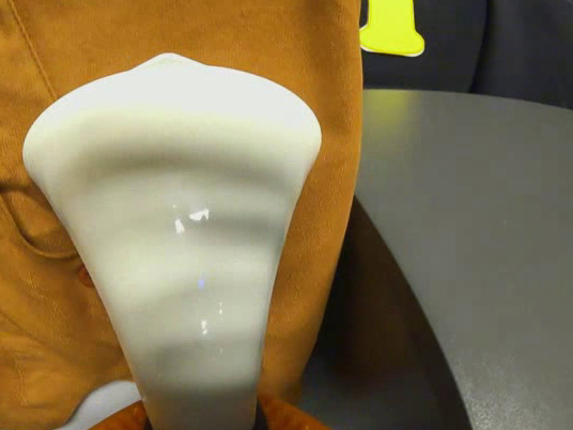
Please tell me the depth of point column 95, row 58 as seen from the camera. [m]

0.092m.

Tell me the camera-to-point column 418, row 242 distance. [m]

0.143m.

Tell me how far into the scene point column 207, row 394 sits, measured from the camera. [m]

0.096m.

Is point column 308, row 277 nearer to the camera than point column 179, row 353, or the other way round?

Point column 179, row 353.

